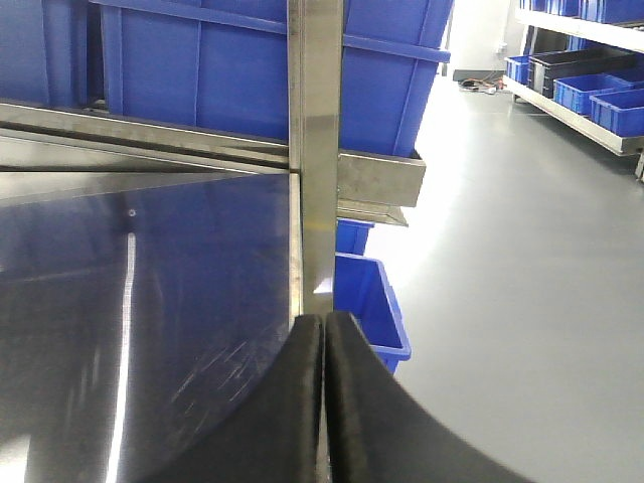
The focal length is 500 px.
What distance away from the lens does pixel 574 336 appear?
160.6cm

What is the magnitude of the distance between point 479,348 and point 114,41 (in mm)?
1319

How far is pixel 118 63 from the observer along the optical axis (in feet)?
2.244

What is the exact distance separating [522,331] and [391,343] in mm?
769

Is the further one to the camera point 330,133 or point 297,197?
point 330,133

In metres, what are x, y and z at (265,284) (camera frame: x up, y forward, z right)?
(-0.050, 0.416, -0.048)

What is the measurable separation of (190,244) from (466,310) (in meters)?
1.416

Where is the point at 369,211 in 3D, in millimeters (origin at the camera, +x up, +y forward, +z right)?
(21, 774, 73)

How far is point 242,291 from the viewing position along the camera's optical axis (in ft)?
1.330

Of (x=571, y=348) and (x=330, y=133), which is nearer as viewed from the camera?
(x=330, y=133)

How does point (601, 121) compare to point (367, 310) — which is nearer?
point (367, 310)

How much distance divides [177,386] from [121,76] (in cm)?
52.6

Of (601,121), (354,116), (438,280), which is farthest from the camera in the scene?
(601,121)

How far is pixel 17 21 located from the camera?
2.124 feet

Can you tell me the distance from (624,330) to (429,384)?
28.52 inches

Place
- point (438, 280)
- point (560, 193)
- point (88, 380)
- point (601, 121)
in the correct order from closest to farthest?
point (88, 380), point (438, 280), point (560, 193), point (601, 121)

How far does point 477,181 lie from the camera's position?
275.2 cm

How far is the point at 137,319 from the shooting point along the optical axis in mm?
363

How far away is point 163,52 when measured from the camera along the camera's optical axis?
677mm

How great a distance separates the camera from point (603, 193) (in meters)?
2.634

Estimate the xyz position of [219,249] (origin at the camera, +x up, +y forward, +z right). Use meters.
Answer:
(-0.023, 0.467, -0.097)

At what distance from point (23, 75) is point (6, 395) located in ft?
1.774

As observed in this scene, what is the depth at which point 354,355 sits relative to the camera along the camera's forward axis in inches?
3.71
